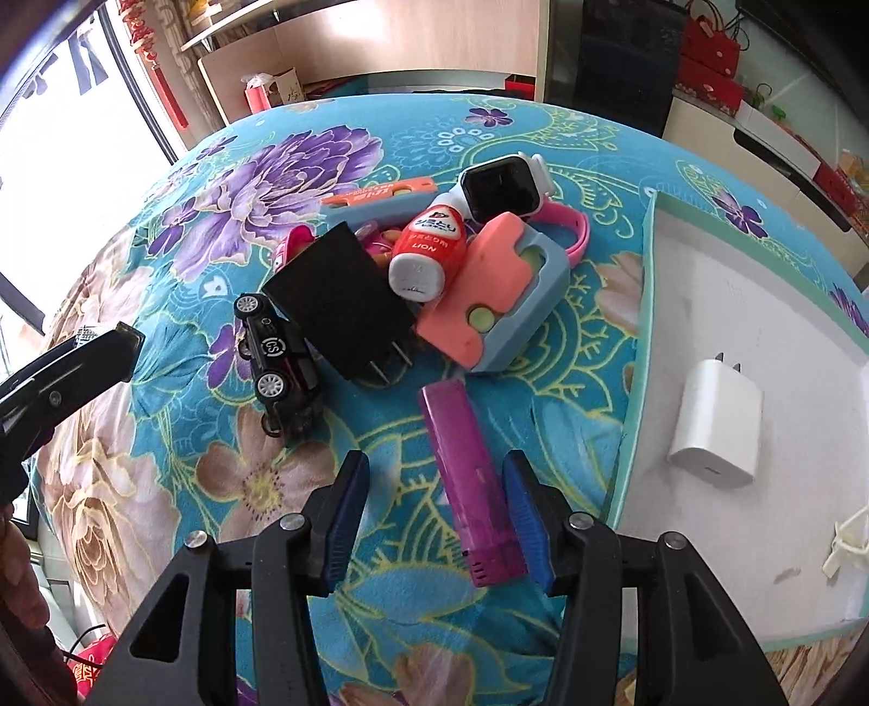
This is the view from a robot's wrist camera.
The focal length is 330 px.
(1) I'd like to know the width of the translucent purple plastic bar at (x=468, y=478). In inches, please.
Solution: 0.8 inches.
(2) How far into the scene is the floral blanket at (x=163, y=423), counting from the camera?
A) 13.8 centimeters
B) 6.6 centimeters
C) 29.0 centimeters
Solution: A)
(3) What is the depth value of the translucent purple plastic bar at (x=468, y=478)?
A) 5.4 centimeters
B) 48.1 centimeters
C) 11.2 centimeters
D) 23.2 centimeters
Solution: C)
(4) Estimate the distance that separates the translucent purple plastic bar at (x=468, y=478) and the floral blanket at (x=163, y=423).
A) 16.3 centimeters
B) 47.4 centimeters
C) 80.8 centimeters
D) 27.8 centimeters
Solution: A)
